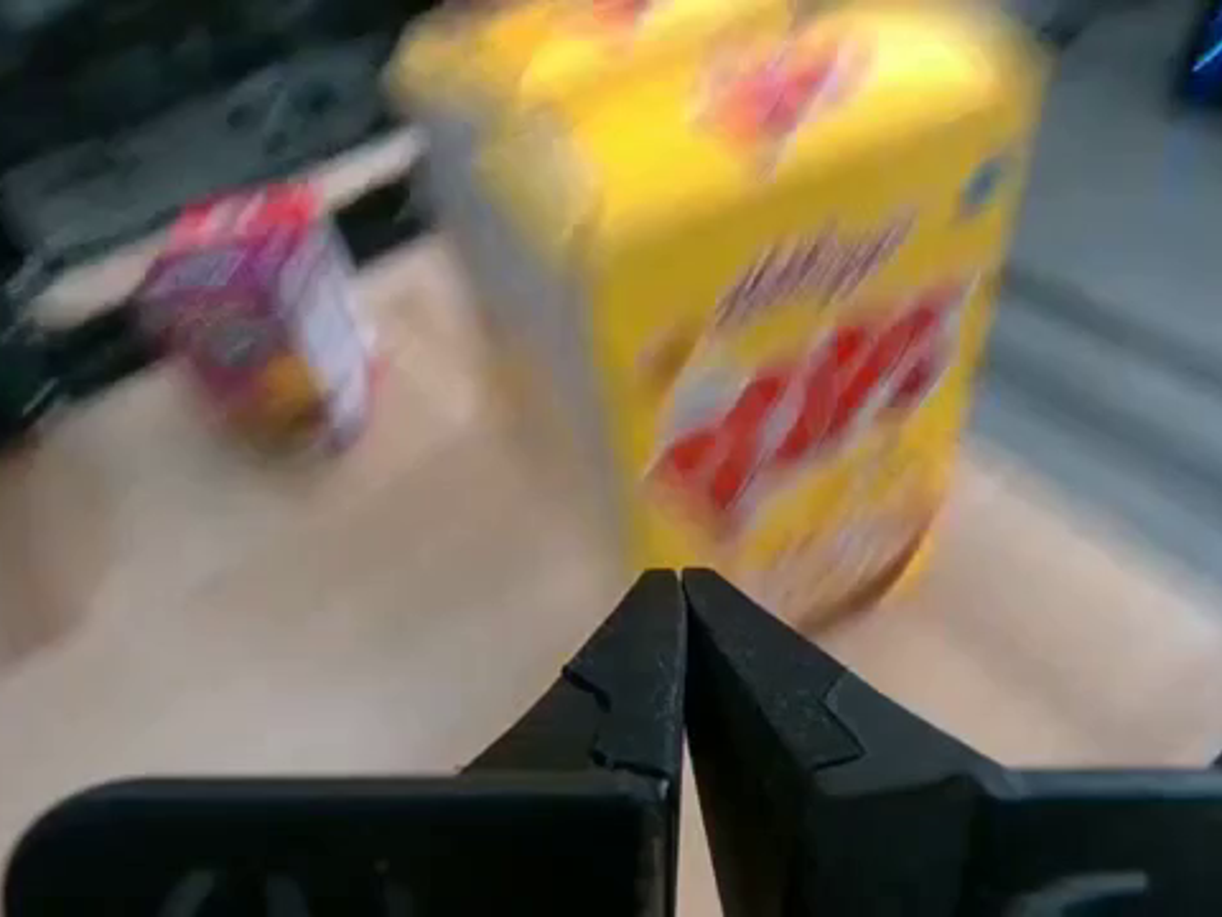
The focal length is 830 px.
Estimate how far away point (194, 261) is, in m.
0.409
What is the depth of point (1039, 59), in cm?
257.6
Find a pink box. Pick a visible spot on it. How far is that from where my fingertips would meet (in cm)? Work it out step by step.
Where the fingertips would meet: pixel (688, 600), depth: about 10.9 cm
Pink box: pixel (266, 314), depth: about 41.1 cm
Forward = object depth - fingertip depth = 41.1 - 10.9 = 30.2 cm
Right of the fingertips: about -18.1 cm
Down from the fingertips: about -9.0 cm
Straight-line distance = sqrt(forward^2 + right^2 + down^2) = sqrt(30.2^2 + (-18.1)^2 + (-9.0)^2) = 36.3 cm
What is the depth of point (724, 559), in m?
0.150
